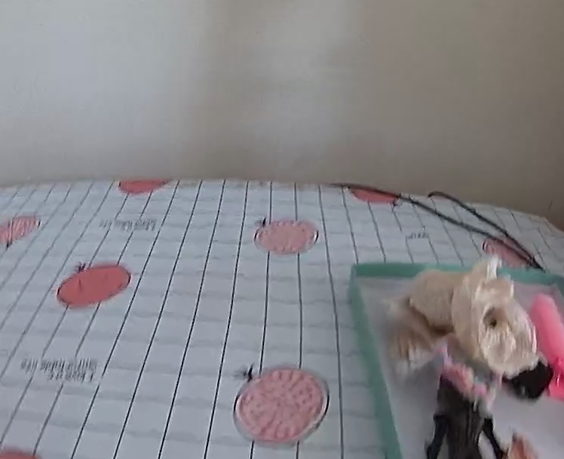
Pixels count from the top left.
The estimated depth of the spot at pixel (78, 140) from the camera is 63.3cm.
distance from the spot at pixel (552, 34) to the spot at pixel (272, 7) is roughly 37.4cm
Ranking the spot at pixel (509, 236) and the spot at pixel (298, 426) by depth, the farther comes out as the spot at pixel (509, 236).
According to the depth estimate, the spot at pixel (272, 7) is 54.2cm from the camera.
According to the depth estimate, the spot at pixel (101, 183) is 58.4cm from the camera.
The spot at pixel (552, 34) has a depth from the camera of 52.0cm.
